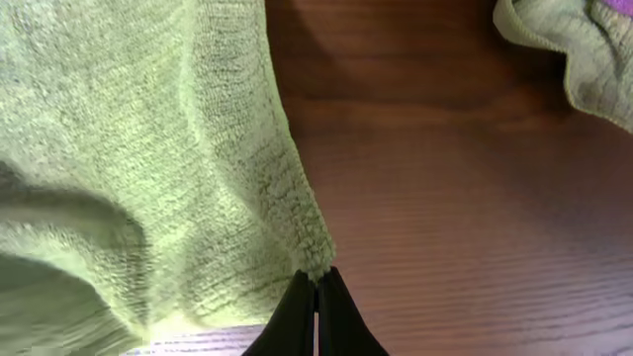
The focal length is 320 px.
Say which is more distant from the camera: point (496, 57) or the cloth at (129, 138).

Point (496, 57).

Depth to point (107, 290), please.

18 centimeters.

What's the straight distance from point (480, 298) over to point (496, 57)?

17 centimeters.

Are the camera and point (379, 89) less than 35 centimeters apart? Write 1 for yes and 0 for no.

1

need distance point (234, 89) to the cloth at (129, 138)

8 centimeters.

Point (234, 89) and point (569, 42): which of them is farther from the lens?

Point (569, 42).

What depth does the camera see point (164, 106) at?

18 centimeters.

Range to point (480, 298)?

22 centimeters.

